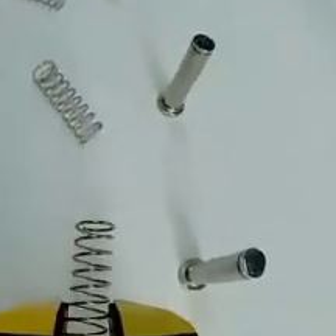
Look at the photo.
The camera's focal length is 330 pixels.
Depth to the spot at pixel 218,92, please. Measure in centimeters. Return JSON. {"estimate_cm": 22.5}
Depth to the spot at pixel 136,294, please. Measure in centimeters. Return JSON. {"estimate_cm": 15.1}
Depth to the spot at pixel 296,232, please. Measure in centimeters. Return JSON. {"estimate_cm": 19.9}
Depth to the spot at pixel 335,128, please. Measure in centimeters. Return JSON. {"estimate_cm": 25.8}
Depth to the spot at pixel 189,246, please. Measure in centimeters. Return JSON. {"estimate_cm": 17.1}
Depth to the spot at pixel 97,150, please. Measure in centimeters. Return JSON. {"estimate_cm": 17.6}
